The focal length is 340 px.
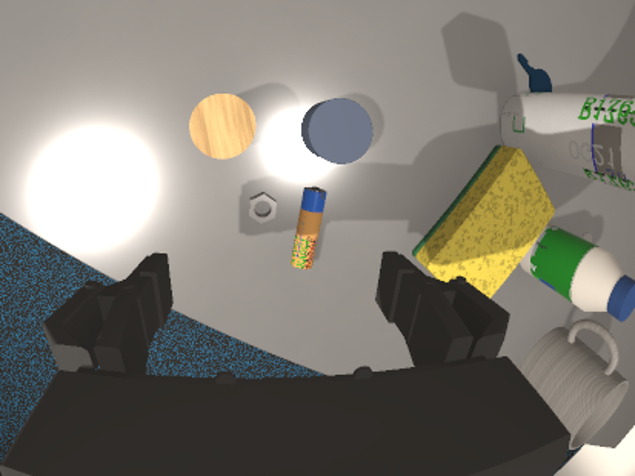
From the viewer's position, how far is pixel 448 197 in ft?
0.772

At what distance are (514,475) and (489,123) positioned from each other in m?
0.234

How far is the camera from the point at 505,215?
21.8 cm

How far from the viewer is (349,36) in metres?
0.186

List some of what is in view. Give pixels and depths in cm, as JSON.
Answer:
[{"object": "bottle", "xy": [581, 272], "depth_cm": 20.0}, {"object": "nut", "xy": [266, 215], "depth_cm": 20.6}, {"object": "sponge", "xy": [488, 223], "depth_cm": 21.7}, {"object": "cylinder", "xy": [222, 126], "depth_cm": 14.7}, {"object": "can", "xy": [600, 138], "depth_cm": 13.7}, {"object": "battery", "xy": [308, 228], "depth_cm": 20.6}]

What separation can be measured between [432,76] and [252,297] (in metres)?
0.195

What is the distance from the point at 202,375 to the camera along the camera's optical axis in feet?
4.043

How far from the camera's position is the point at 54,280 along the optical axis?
98.3cm

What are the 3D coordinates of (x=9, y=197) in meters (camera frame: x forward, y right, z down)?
(0.168, -0.213, -0.029)

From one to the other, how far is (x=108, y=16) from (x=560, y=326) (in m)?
0.503

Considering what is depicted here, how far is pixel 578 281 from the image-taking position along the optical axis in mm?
201

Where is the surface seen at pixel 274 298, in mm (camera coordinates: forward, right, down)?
(233, -29, 42)

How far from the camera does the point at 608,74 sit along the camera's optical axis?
9.25 inches

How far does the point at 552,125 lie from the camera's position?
0.171 metres
